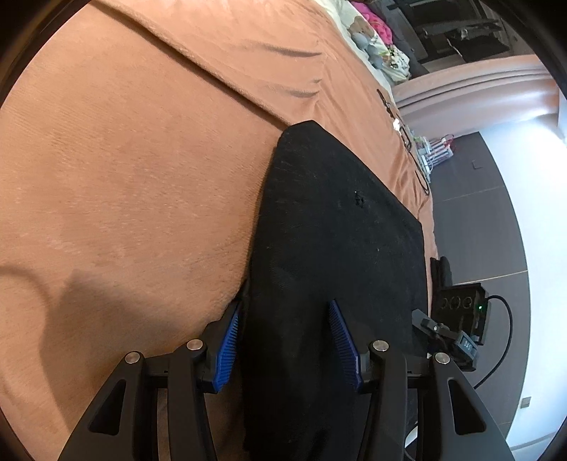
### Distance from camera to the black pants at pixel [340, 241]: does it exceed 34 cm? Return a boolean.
false

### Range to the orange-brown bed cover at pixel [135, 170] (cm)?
8 cm

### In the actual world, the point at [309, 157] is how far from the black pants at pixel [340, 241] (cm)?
6 cm

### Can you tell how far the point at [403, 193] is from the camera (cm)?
42 cm

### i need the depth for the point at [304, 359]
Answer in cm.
10 cm

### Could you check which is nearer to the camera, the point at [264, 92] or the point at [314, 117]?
the point at [264, 92]

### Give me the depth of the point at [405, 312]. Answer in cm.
18 cm

